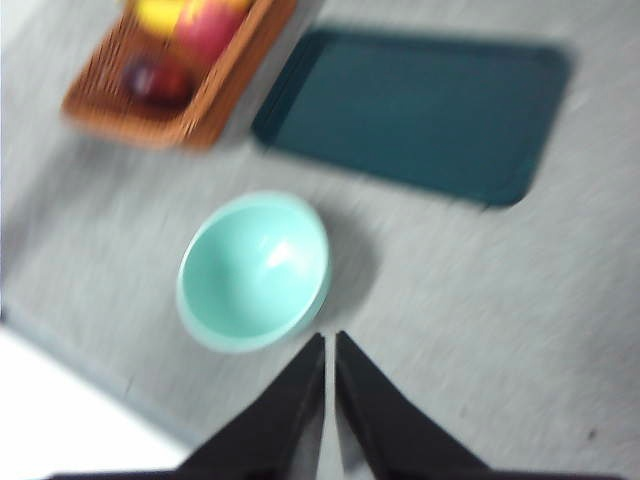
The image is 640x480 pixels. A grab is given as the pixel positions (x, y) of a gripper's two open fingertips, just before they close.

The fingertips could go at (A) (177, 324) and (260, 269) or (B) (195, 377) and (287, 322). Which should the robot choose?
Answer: A

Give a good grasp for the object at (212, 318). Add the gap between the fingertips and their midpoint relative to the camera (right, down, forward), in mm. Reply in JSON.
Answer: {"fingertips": [[231, 378], [281, 276]], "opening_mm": 81, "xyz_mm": [-52, 65, 334]}

